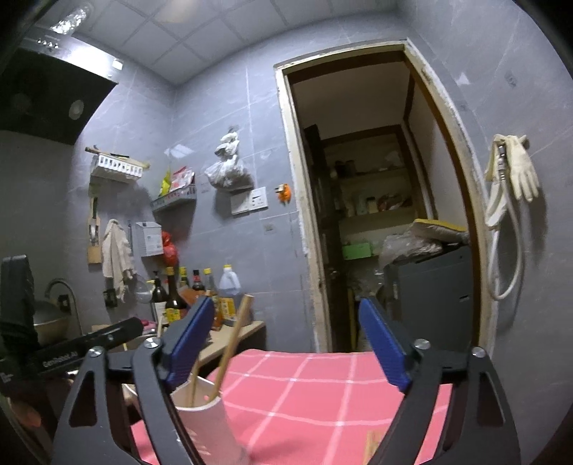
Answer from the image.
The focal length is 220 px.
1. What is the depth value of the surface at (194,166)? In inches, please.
41.5
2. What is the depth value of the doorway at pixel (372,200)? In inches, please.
77.4
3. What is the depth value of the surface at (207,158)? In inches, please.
40.3
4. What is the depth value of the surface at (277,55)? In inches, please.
35.8
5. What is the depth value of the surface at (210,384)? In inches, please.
7.8
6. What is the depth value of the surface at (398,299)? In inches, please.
41.4
